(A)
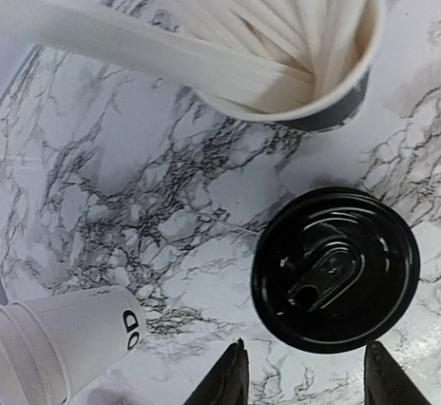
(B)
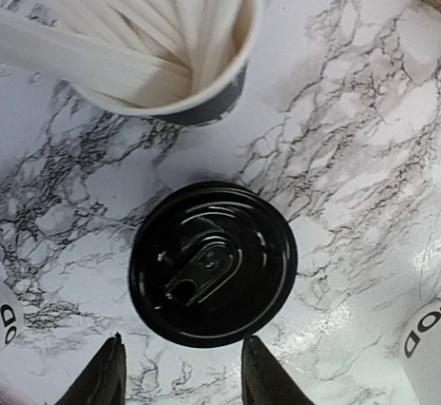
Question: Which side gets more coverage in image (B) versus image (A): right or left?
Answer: right

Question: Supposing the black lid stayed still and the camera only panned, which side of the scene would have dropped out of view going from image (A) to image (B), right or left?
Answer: left

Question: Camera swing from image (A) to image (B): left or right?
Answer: right

